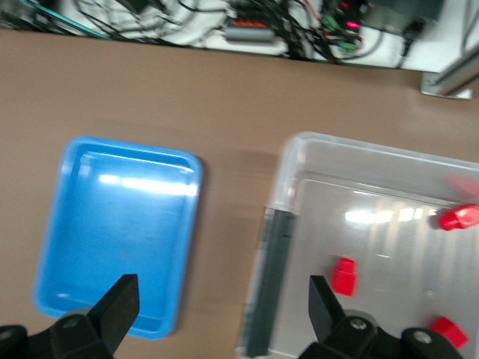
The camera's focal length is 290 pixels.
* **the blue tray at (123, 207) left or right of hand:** left
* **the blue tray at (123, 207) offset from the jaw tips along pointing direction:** 37.9 centimetres
